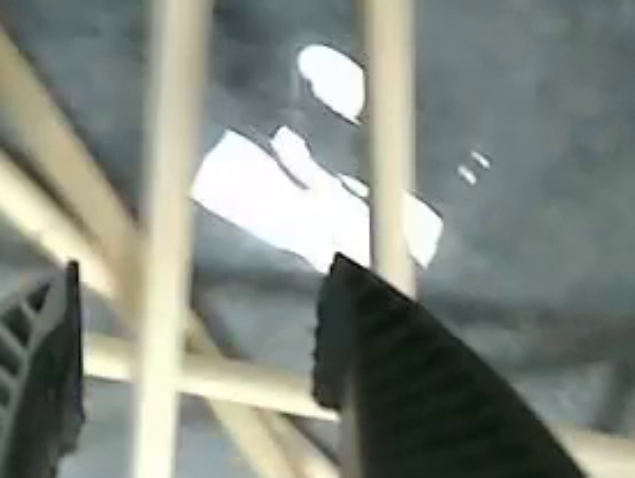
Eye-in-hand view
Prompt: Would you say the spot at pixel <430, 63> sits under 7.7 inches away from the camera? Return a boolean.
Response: true

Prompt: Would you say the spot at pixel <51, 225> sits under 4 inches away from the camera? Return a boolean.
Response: false

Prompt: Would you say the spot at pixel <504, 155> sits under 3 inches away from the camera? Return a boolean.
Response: false

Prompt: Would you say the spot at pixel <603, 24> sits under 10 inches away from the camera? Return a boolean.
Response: true

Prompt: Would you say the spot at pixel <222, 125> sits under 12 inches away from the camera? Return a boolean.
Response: true

